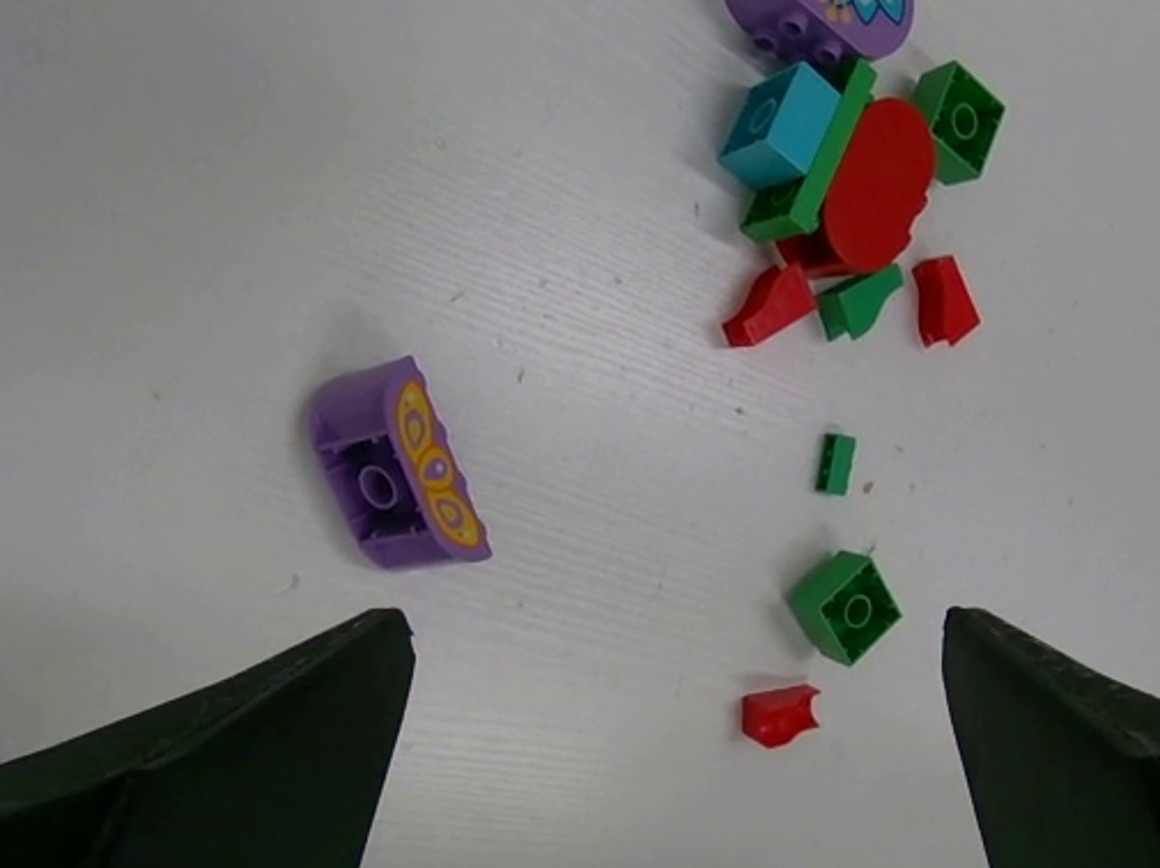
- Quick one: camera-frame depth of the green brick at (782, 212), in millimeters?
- ~307 mm
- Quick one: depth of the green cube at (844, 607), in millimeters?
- ~350 mm
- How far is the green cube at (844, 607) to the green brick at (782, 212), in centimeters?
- ~14.8 cm
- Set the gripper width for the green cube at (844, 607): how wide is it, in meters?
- ~0.036 m
